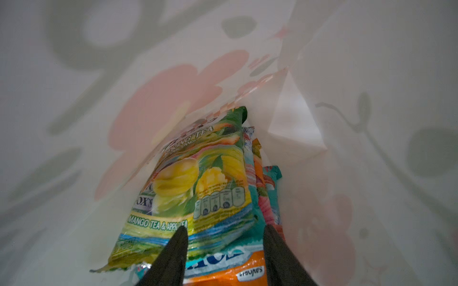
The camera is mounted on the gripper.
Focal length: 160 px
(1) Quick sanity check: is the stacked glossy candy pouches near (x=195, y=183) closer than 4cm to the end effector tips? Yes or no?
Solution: no
